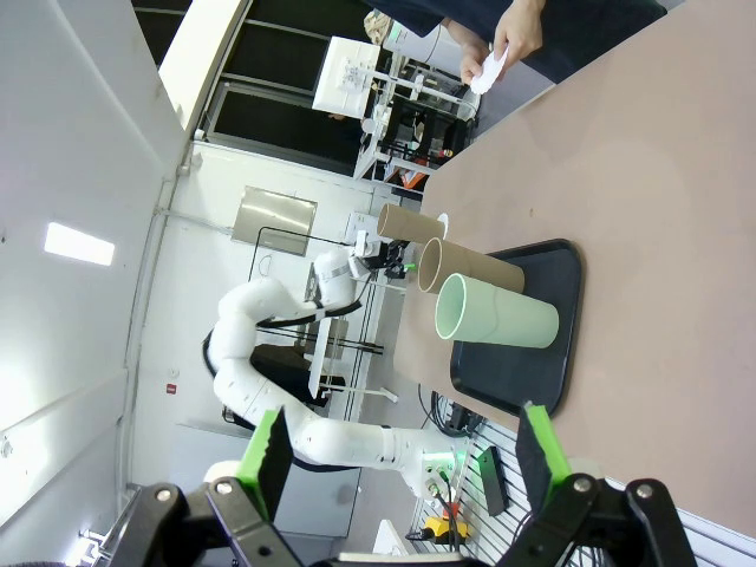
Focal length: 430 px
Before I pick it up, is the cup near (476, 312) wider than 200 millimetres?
No.
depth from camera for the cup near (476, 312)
511 millimetres.
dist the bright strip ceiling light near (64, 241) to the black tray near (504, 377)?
2694 millimetres.
